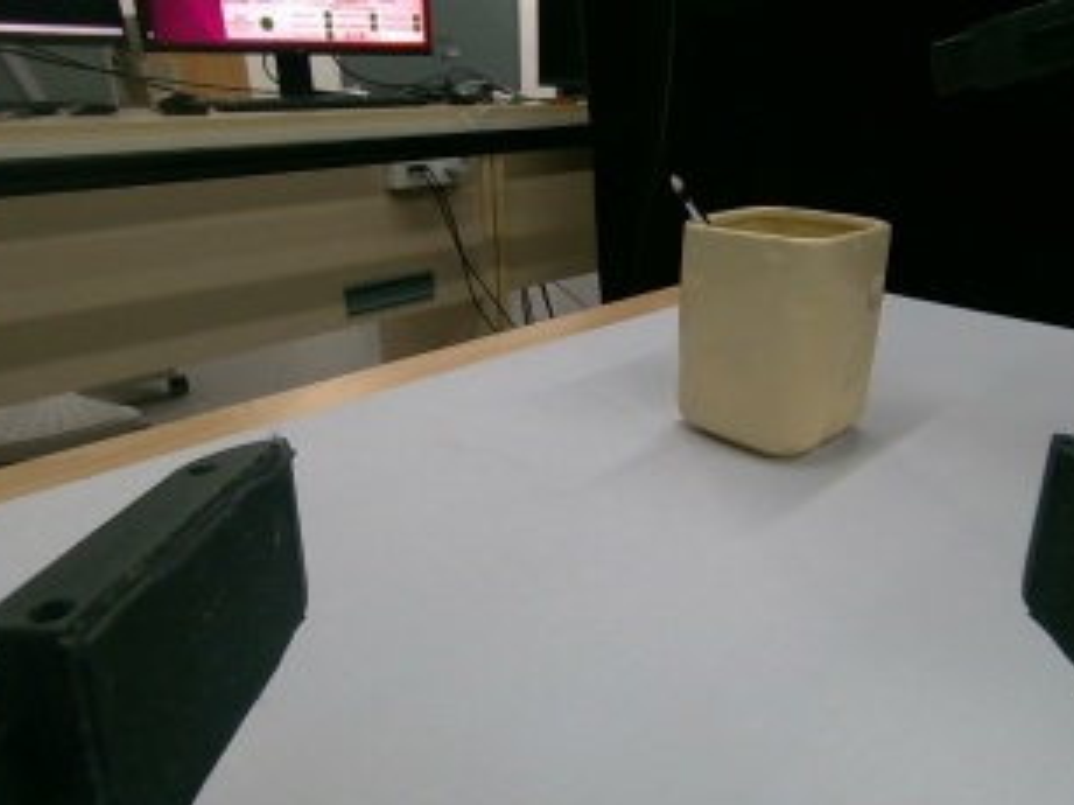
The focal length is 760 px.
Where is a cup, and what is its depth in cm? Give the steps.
Pixel: (785, 323)
Edges: (679, 311), (876, 340)
Span in the image = sqrt((876 - 679)^2 + (340 - 311)^2) = 199 px
Real span ≈ 9.9 cm
Depth = focal length * real span / span in the image = 760 * 9.9 / 199 = 37.8 cm
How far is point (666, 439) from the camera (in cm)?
40.5
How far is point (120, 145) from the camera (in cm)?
118.4
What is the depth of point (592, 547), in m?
0.311
